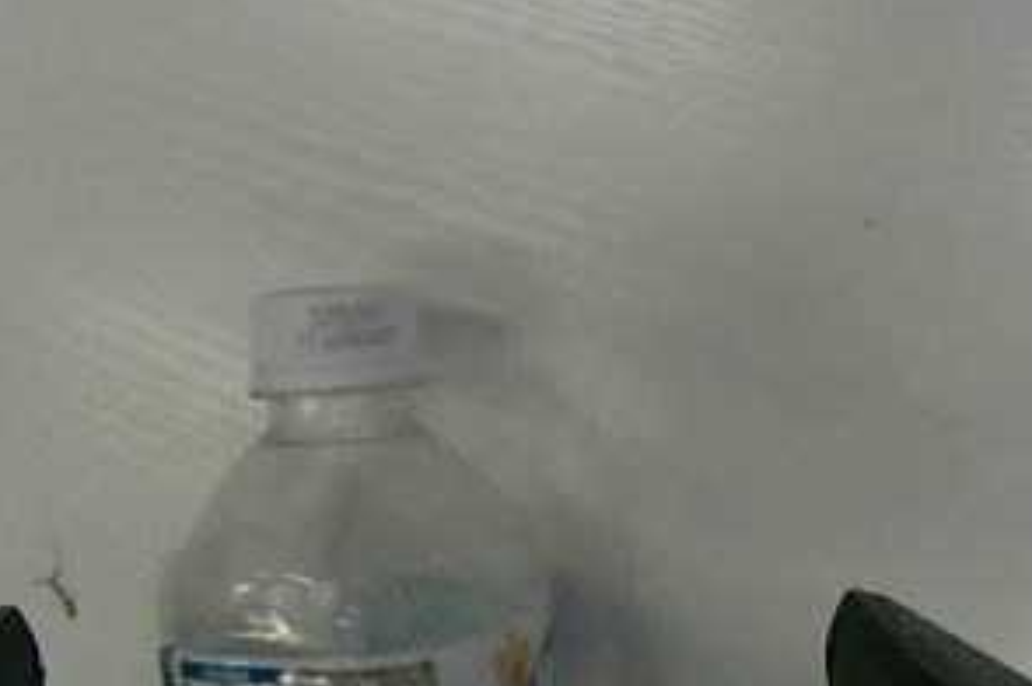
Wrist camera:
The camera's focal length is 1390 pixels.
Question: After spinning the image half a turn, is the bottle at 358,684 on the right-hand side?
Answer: yes

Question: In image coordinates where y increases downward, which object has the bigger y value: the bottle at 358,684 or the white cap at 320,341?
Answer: the bottle

